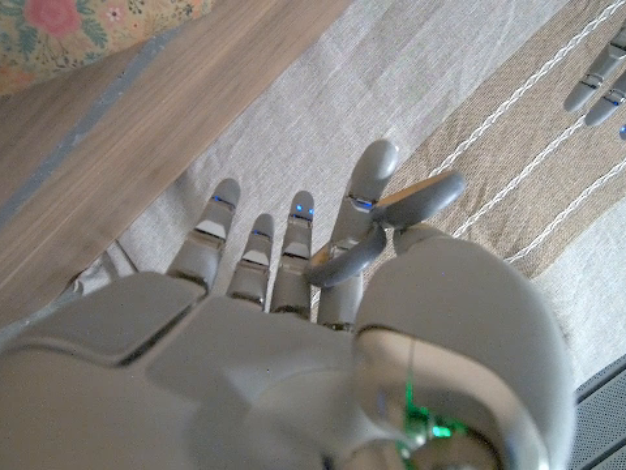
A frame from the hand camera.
<question>how far away is pixel (x=88, y=187) from the camera in this shot</question>
<answer>13.8 inches</answer>
<question>Compare pixel (x=41, y=67) with pixel (x=219, y=153): which one is closer to the camera?</question>
<answer>Pixel (x=41, y=67)</answer>
<question>From where the camera is, is pixel (x=101, y=192) the more distant one compared to pixel (x=570, y=327)?</question>
<answer>Nope</answer>
